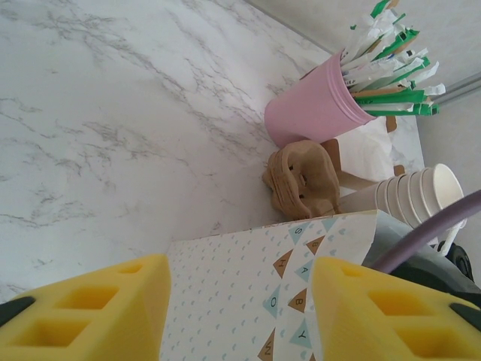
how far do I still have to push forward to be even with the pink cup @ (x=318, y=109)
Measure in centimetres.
Roughly 34.1 cm
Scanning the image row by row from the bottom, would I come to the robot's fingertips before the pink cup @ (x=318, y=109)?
Yes
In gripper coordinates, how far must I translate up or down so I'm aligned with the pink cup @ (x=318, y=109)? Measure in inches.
1.6 in down
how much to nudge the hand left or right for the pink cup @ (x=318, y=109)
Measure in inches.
4.1 in to the right
